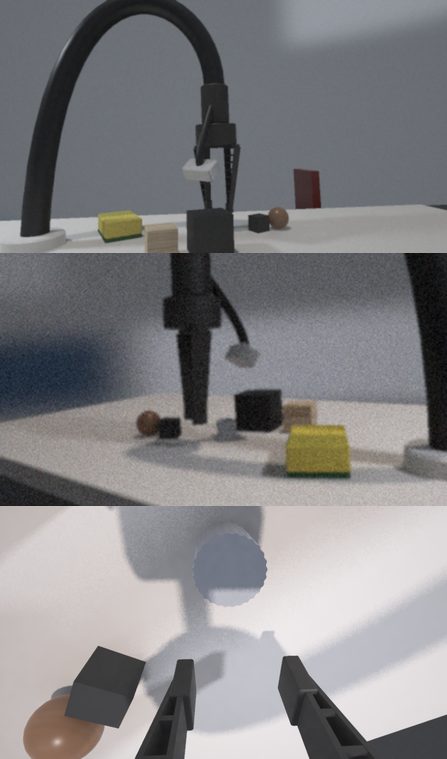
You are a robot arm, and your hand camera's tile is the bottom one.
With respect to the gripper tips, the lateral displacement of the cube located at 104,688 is 6.4 cm left.
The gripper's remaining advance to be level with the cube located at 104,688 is 0.6 cm.
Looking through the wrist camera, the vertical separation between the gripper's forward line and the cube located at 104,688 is 1.1 cm down.
